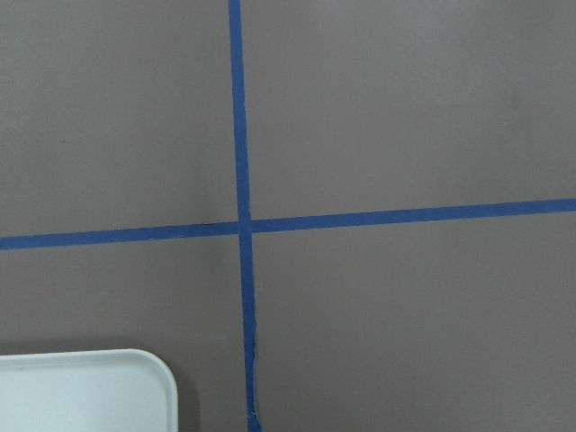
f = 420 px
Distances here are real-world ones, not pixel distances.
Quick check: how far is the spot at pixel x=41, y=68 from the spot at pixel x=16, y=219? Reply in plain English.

distance from the spot at pixel x=41, y=68 to the spot at pixel x=16, y=219 is roughly 12.7 cm

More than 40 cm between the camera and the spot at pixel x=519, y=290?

no

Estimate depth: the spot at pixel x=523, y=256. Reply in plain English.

The distance from the camera to the spot at pixel x=523, y=256 comes out to 31.5 cm.

